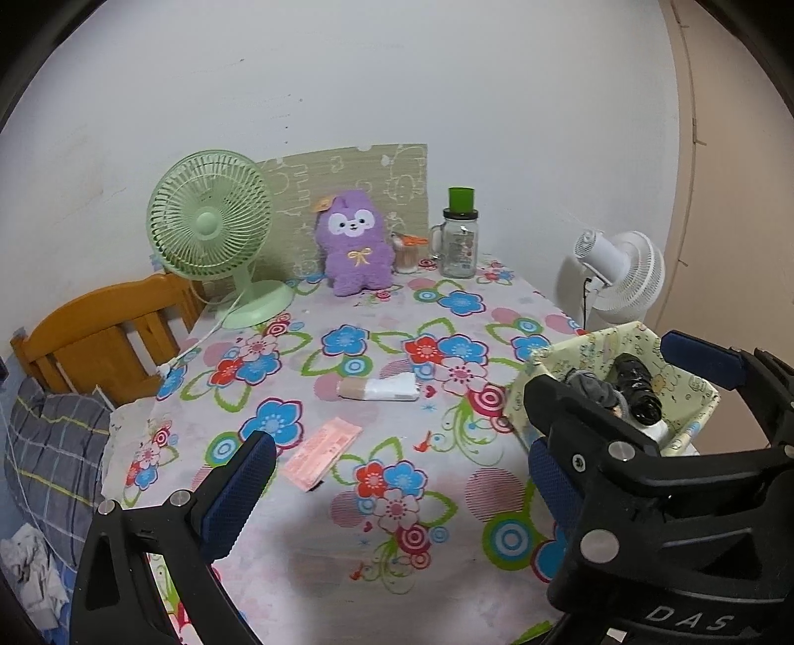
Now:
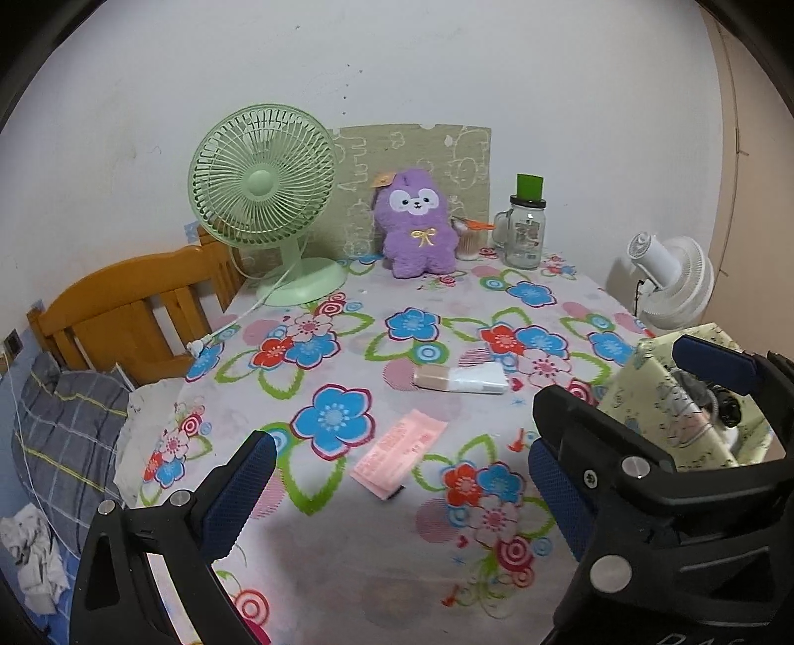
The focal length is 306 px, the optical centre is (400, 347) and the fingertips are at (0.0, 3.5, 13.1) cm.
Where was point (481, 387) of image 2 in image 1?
[393, 396]
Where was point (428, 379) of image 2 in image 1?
[349, 390]
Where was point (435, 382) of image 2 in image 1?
[355, 392]
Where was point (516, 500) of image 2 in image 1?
[417, 493]
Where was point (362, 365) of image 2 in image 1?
[298, 380]
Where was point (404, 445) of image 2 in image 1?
[323, 447]
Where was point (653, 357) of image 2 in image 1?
[542, 364]
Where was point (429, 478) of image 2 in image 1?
[343, 474]
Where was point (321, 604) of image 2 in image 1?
[258, 576]
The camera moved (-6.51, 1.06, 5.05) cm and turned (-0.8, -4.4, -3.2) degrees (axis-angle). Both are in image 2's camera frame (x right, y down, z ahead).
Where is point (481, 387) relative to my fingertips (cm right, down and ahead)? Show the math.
In image 1: (393, 396)
Lens distortion: small
Without the rotation = (393, 396) rotated by (0.8, 4.4, 3.2) degrees = (414, 392)
Shift in x = 414 − 481 = -67 px
Pixels from centre = 414 − 400 = 14 px
Depth = (focal length × move right − pixels from centre × move ahead) / shift = (306 × (-6.51) − 14 × 5.05) / (-67) = (-1992.06 − 70.7) / (-67) = -2062.76 / (-67) = 30.8 cm
Right of the camera ≈ 8.3 cm
Down from the camera ≈ 4.2 cm
Offset = (right, down, depth) − fingertips = (8.3, 4.2, 30.8) − (0.0, 3.5, 13.1) = (8.3, 0.7, 17.7) cm
If I closed now, would that point be between the fingertips? no
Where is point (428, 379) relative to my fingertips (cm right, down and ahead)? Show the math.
In image 1: (349, 390)
Lens distortion: small
Without the rotation = (349, 390) rotated by (0.8, 4.4, 3.2) degrees = (371, 383)
Shift in x = 371 − 428 = -57 px
Pixels from centre = 371 − 400 = -29 px
Depth = (focal length × move right − pixels from centre × move ahead) / shift = (306 × (-6.51) − (-29) × 5.05) / (-57) = (-1992.06 − (-146.45)) / (-57) = -1845.61 / (-57) = 32.4 cm
Right of the camera = (x − centre x) × depth / focal length = (428 − 400) × 32.4 / 306 = 3.0 cm
Down from the camera = (y − centre y) × depth / focal length = (379 − 347) × 32.4 / 306 = 3.4 cm
Offset = (right, down, depth) − fingertips = (3.0, 3.4, 32.4) − (0.0, 3.5, 13.1) = (3.0, -0.1, 19.3) cm
If I closed now, would that point be between the fingertips? no
